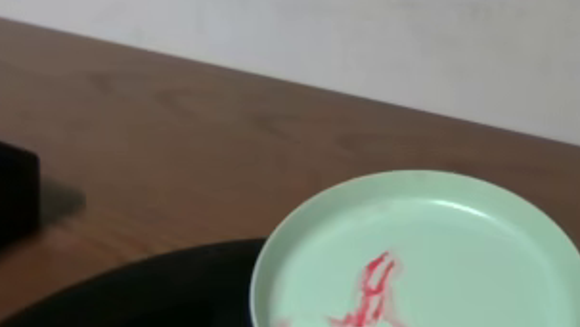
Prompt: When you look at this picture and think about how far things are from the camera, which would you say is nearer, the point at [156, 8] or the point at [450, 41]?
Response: The point at [450, 41], I think.

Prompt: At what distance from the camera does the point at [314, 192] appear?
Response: That's 48.9 cm.

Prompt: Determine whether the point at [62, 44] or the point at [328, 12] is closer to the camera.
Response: That's the point at [328, 12].

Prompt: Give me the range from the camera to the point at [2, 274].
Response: About 40.1 cm.

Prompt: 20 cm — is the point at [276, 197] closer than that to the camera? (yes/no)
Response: no

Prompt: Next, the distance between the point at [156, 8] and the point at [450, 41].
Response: Estimated: 34.2 cm.

